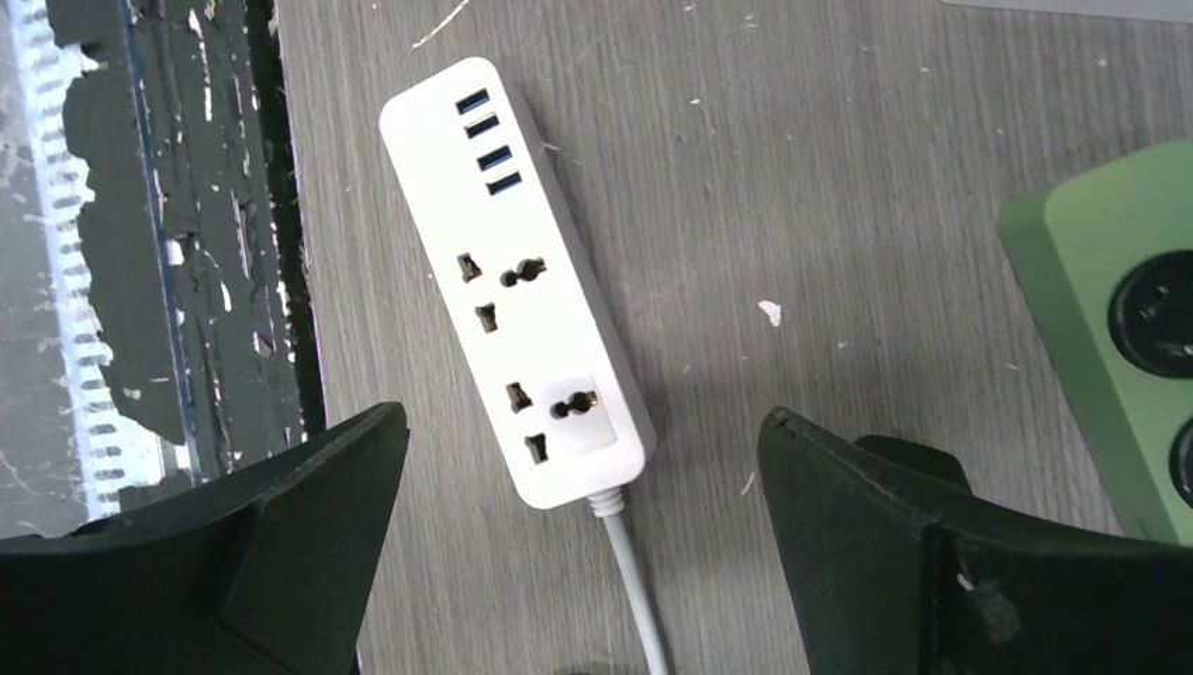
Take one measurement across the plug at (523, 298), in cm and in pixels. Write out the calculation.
Real span: about 15.6 cm
Edges: (437, 75), (598, 492)
Span in the image = sqrt((598 - 437)^2 + (492 - 75)^2) = 447 px
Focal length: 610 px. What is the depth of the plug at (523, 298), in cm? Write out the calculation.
Depth = focal length * real span / span in the image = 610 * 15.6 / 447 = 21.3 cm
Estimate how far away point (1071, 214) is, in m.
0.175
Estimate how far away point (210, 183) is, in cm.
27.1
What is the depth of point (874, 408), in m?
0.216
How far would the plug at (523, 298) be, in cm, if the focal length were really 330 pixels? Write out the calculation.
Depth = focal length * real span / span in the image = 330 * 15.6 / 447 = 11.5 cm
